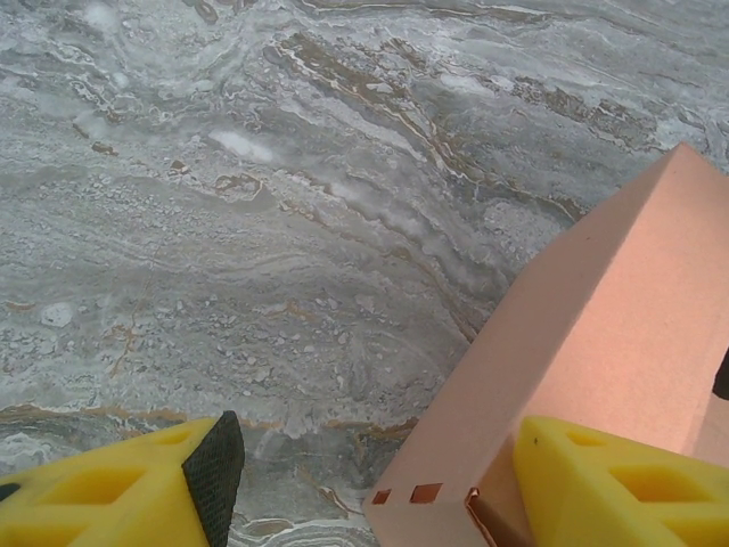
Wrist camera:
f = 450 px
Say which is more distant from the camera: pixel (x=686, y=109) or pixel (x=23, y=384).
Pixel (x=686, y=109).
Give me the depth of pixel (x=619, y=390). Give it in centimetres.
11 centimeters.
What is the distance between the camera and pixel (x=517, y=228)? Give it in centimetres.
26 centimeters.
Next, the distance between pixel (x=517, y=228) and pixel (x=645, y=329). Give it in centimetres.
14 centimeters.
